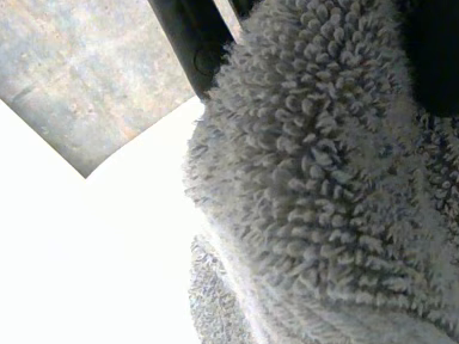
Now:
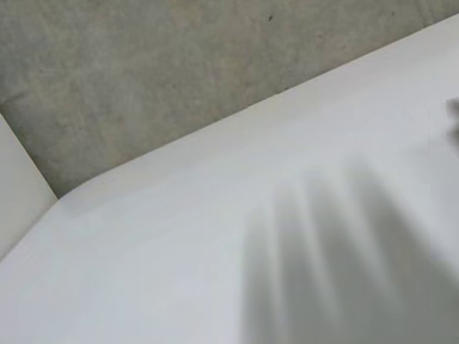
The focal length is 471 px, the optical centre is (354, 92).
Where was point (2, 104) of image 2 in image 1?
[12, 102]
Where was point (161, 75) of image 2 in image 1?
[154, 47]
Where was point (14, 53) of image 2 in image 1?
[10, 51]
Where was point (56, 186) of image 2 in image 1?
[81, 168]
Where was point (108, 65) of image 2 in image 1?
[101, 46]
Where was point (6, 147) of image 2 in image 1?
[26, 140]
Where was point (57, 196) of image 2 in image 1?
[85, 176]
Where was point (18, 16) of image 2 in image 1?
[4, 15]
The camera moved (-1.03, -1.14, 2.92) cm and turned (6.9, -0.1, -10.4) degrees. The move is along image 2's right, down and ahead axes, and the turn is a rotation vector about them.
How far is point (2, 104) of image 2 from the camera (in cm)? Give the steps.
In image 1: (12, 102)
Lens distortion: too large to triangulate
Depth by eye ≈ 59.2 cm
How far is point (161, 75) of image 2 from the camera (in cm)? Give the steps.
In image 1: (154, 47)
Lens distortion: small
Without the rotation = (154, 47) rotated by (-6.9, 0.1, 10.4) degrees = (163, 69)
Disparity in y = 69 − 75 = -6 px, too small to triangulate
Depth by eye ≈ 62.5 cm
